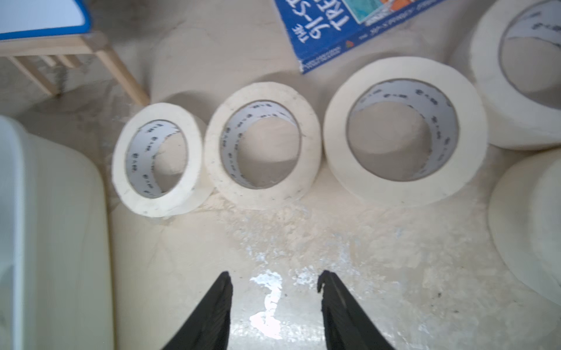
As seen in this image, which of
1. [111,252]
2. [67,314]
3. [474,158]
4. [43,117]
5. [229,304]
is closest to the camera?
[229,304]

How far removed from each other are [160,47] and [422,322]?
0.421m

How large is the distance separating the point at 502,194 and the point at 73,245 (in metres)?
0.399

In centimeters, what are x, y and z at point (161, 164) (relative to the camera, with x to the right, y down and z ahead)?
(-15.0, -1.1, 25.4)

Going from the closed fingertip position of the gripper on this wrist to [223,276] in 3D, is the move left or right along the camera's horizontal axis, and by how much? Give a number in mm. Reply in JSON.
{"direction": "left", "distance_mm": 25}

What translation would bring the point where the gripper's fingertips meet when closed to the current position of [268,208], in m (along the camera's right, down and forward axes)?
(-0.008, -0.022, 0.081)

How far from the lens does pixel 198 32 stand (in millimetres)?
264

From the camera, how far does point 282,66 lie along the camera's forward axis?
229 mm

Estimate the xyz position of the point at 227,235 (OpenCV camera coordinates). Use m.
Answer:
(-0.055, 0.065, 0.221)

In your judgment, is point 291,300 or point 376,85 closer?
point 376,85

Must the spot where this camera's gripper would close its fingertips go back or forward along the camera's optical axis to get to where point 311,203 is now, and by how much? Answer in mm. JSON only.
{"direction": "forward", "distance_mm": 108}

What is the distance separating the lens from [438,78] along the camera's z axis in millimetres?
155

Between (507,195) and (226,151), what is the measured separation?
0.786 feet

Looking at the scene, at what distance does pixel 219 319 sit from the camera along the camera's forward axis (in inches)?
3.01

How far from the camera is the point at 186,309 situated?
22.2 cm

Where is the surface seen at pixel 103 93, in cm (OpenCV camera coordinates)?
(-26.0, -11.2, 29.4)

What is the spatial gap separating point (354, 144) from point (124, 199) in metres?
0.252

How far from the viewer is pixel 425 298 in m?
0.170

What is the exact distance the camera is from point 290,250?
7.99 inches

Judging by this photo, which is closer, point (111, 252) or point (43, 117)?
point (111, 252)

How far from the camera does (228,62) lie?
248 millimetres

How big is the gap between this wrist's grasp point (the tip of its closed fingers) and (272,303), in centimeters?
12.9

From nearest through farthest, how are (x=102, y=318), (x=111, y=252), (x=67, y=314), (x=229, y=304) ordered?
(x=229, y=304) → (x=67, y=314) → (x=102, y=318) → (x=111, y=252)

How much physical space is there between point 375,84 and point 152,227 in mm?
284

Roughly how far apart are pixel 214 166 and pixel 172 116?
0.075m

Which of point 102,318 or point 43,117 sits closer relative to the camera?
point 102,318

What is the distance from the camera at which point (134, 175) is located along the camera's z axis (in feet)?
0.746
